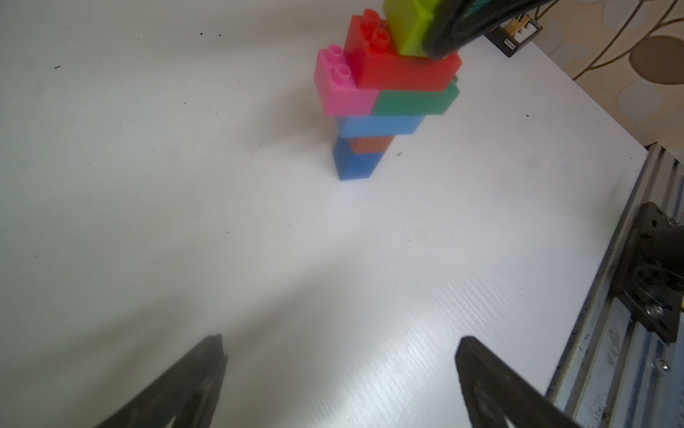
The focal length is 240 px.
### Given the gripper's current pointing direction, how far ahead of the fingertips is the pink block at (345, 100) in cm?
9.2

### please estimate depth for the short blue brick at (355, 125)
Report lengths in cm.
16.1

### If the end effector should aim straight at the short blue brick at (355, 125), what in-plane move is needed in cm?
right by 0.9, then up by 6.4

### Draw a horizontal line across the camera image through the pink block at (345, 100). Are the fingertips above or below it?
below

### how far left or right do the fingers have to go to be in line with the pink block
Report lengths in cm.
right by 0.3

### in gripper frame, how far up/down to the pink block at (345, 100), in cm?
up by 8.0

